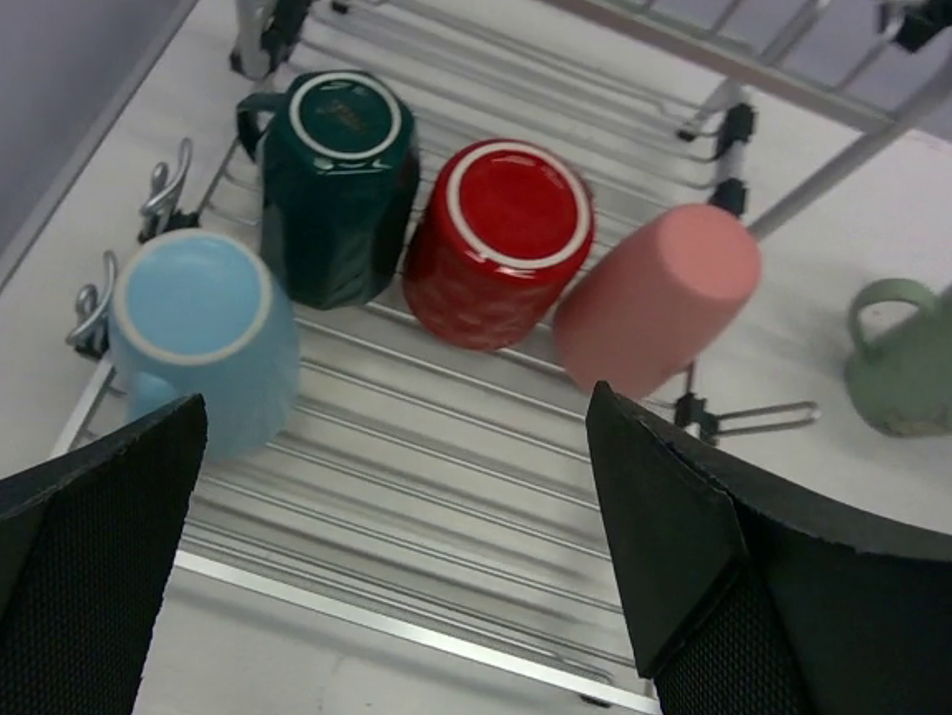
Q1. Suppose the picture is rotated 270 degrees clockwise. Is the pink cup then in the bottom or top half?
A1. top

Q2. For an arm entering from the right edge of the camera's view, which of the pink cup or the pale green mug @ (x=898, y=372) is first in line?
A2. the pale green mug

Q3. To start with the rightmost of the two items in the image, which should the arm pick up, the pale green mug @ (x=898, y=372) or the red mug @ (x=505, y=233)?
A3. the pale green mug

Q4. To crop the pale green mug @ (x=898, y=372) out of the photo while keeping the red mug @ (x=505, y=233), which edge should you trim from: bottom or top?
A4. bottom

